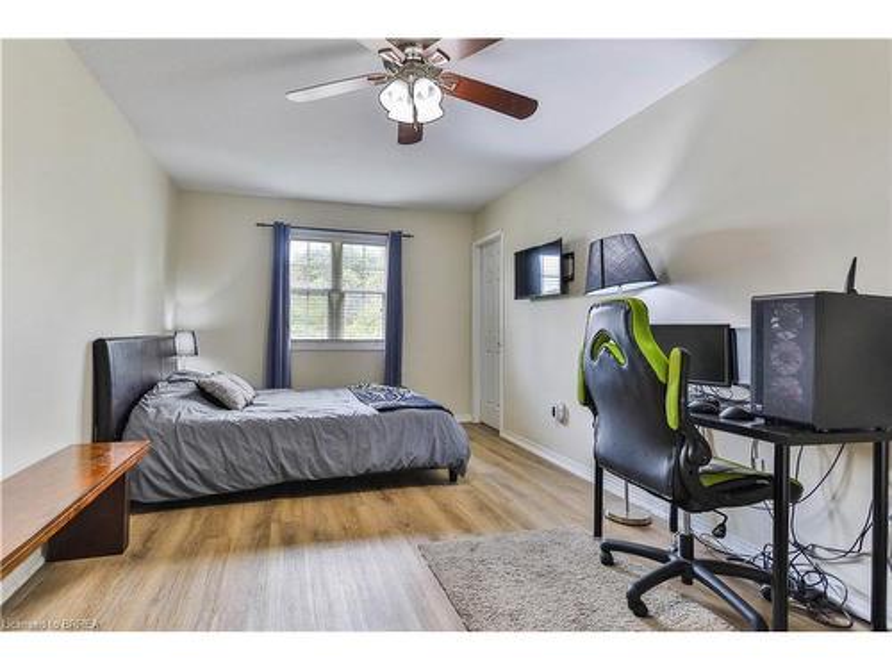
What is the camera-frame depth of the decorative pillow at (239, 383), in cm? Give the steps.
Opposite edges: (226, 371), (252, 402)
Real span across the view ~ 30.4 cm
Span in pixels = sqrt((252 - 226)**2 + (402 - 371)**2) = 40 px
Focal length ~ 490 px
Depth = focal length * real span / span in pixels = 490 * 30.4 / 40 = 372.4 cm
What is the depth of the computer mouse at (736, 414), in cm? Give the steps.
Opposite edges: (718, 413), (754, 416)
Real span across the view ~ 12.7 cm
Span in pixels = sqrt((754 - 718)**2 + (416 - 413)**2) = 36 px
Depth = focal length * real span / span in pixels = 490 * 12.7 / 36 = 172.9 cm
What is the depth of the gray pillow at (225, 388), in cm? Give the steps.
Opposite edges: (205, 375), (247, 405)
Real span across the view ~ 35.3 cm
Span in pixels = sqrt((247 - 205)**2 + (405 - 375)**2) = 52 px
Depth = focal length * real span / span in pixels = 490 * 35.3 / 52 = 332.6 cm
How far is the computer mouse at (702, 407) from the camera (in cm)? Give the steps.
Opposite edges: (687, 405), (719, 407)
Real span across the view ~ 12.8 cm
Span in pixels = sqrt((719 - 687)**2 + (407 - 405)**2) = 32 px
Depth = focal length * real span / span in pixels = 490 * 12.8 / 32 = 196.0 cm
